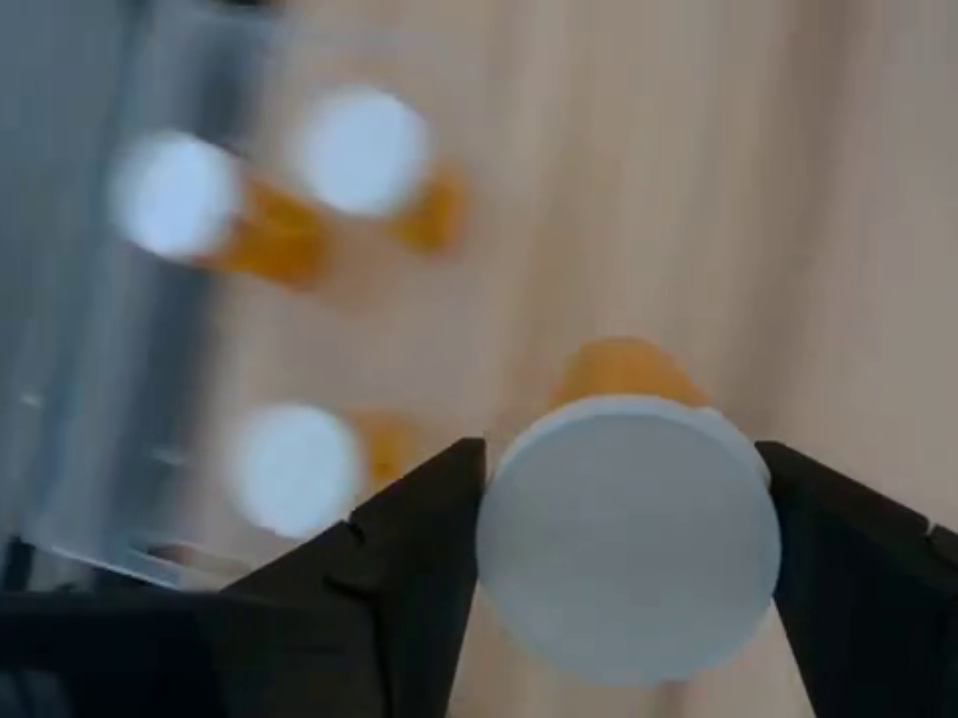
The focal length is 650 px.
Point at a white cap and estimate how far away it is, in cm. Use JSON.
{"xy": [627, 515], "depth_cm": 8.7}
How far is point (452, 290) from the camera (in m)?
0.273
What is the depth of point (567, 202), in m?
0.268
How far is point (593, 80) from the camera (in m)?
0.270
